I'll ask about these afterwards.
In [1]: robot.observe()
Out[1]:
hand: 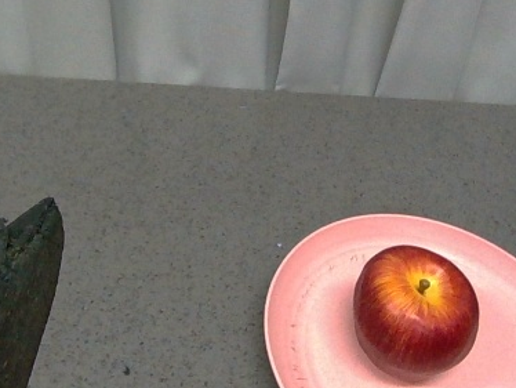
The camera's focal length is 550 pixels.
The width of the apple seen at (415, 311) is 8 cm.
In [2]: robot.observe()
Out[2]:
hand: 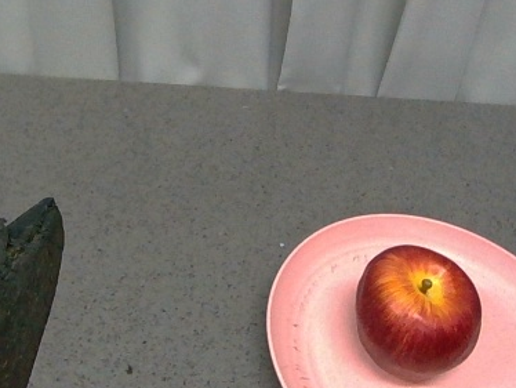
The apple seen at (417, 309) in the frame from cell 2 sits 34 cm from the camera.
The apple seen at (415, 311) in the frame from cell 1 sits 34 cm from the camera.
